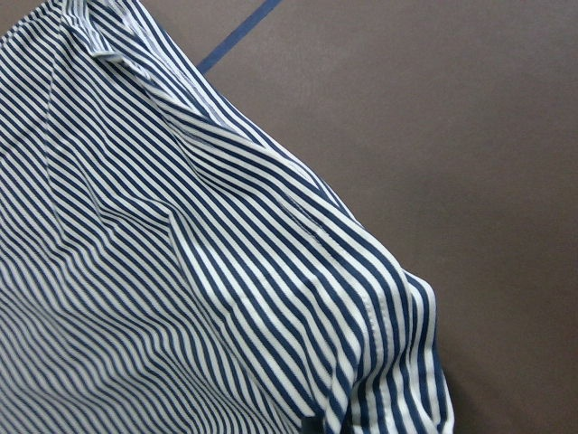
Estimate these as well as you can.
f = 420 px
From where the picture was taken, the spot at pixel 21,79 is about 13.4 in away.
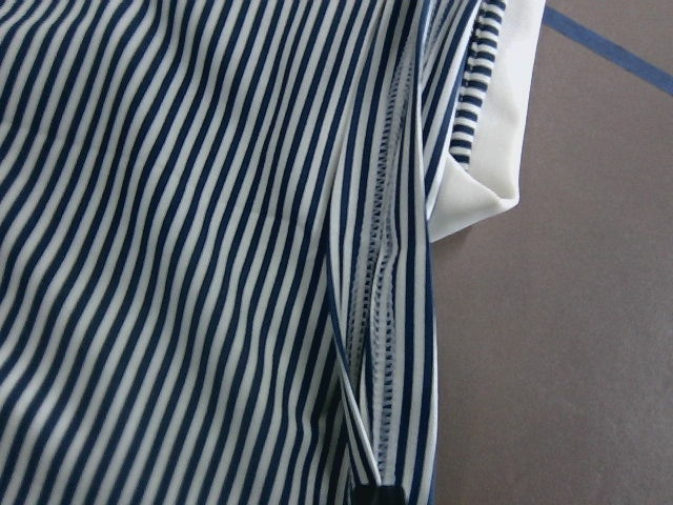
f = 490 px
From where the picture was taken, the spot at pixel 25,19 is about 6.8 in away.
